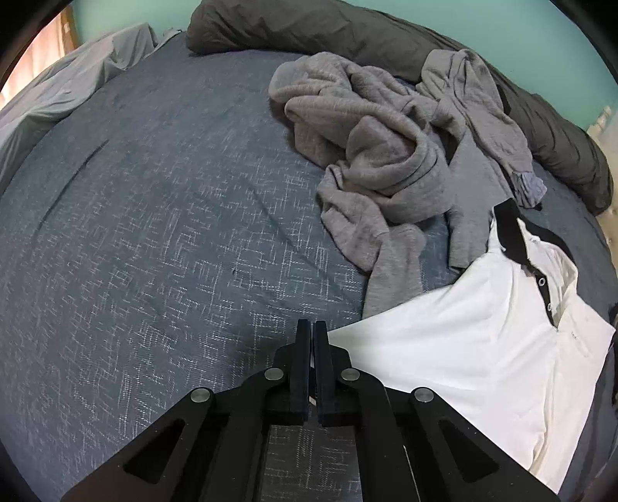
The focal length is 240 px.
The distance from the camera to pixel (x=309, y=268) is 19.0 cm.
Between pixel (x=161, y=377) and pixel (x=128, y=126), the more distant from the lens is pixel (x=128, y=126).
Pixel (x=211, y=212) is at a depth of 20.1 cm.
